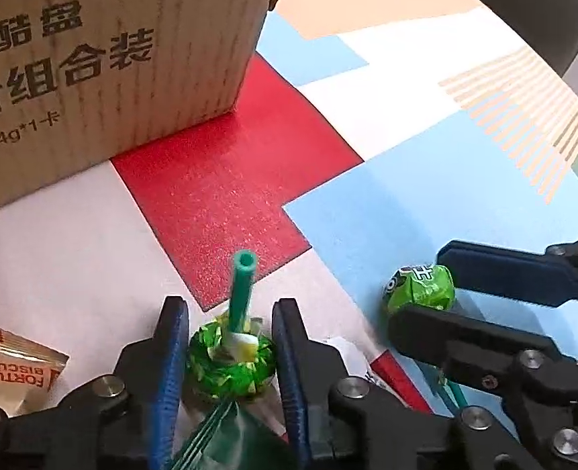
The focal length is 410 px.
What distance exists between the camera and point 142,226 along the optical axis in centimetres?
13.7

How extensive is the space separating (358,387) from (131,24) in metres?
0.11

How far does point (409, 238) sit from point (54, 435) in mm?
149

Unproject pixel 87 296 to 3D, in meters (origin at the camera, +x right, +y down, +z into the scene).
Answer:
(-0.064, 0.021, 0.120)

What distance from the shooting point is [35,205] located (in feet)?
0.41

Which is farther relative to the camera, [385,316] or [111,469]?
[385,316]

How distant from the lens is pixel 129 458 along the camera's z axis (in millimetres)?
62

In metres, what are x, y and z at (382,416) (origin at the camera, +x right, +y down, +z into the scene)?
(0.019, 0.035, 0.074)

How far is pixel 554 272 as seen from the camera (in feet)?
0.41

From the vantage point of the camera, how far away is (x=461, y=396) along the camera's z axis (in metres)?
0.14

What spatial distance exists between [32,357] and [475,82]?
298mm

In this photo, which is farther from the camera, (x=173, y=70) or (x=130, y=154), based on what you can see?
(x=130, y=154)

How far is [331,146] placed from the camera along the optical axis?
182 millimetres

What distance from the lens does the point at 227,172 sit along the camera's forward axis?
0.16 meters

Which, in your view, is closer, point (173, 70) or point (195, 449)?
point (195, 449)

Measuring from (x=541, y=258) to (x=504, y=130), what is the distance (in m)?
0.14

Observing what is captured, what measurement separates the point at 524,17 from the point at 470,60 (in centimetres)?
25.3

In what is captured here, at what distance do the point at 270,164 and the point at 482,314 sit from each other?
0.369 feet

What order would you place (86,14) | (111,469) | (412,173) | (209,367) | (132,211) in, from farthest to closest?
(412,173) > (132,211) > (209,367) > (86,14) > (111,469)

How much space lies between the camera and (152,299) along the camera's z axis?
4.98 inches

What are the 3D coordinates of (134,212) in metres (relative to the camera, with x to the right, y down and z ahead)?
(-0.054, -0.008, 0.138)

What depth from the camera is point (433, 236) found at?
0.576 feet

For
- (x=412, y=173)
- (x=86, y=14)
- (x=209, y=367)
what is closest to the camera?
(x=86, y=14)
